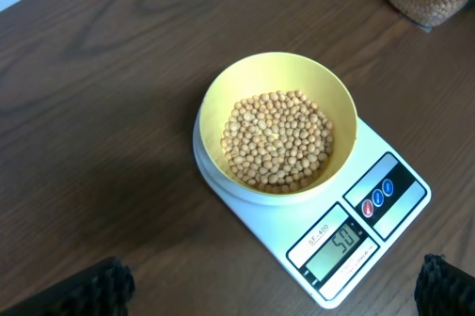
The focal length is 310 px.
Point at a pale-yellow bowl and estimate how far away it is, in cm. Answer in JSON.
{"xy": [269, 71], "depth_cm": 26.6}
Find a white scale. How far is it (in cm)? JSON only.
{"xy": [327, 235], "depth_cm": 27.0}
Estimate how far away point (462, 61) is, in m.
0.37
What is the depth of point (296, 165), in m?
0.27
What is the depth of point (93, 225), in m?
0.28
